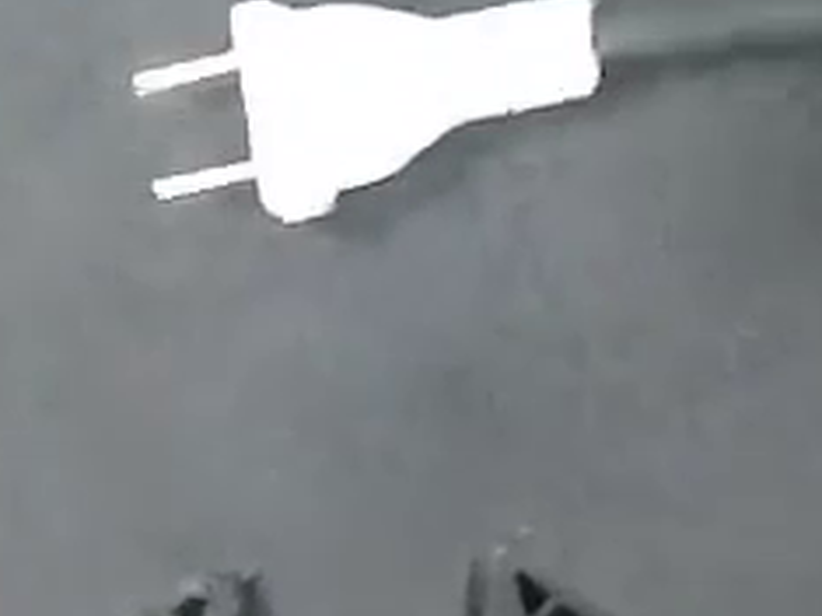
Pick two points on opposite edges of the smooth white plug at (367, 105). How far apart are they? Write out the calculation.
True size ~ 2.0 cm
Endpoints: (365, 6), (369, 184)
Apparent size = sqrt((369 - 365)**2 + (184 - 6)**2) = 178 px
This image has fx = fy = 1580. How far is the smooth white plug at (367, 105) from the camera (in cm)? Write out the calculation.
Depth = focal length * true size / apparent size = 1580 * 2.0 / 178 = 17.8 cm
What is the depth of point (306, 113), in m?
0.181
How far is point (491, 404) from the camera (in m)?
0.180
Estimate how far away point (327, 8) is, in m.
0.181
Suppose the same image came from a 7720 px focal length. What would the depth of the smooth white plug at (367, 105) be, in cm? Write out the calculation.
Depth = focal length * true size / apparent size = 7720 * 2.0 / 178 = 86.7 cm
